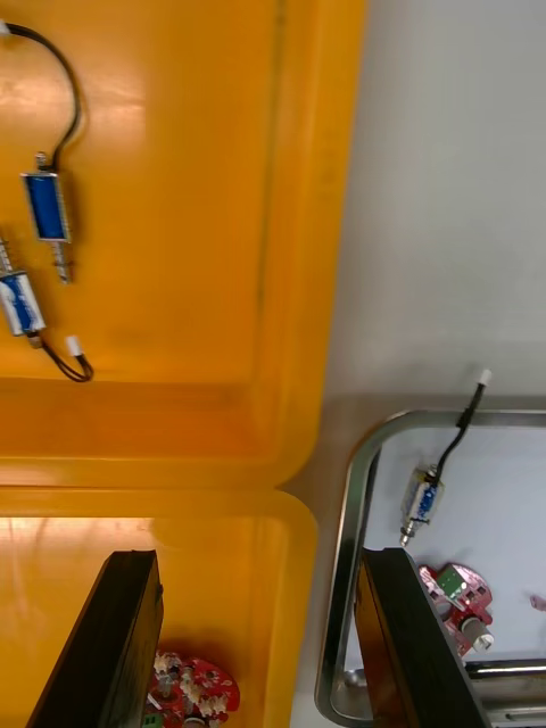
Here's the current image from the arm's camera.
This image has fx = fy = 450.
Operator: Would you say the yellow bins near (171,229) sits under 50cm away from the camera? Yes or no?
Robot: Yes
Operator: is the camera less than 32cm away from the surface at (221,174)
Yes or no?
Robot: Yes
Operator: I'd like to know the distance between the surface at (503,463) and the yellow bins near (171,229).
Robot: The distance is about 24.5cm.
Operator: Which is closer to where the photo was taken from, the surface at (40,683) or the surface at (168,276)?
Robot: I'd say the surface at (168,276).
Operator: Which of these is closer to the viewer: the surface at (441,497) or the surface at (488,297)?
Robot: The surface at (488,297) is in front.
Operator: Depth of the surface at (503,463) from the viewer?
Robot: Estimated at 28.1cm.
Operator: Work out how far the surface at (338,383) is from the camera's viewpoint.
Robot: Roughly 25.4cm from the viewpoint.
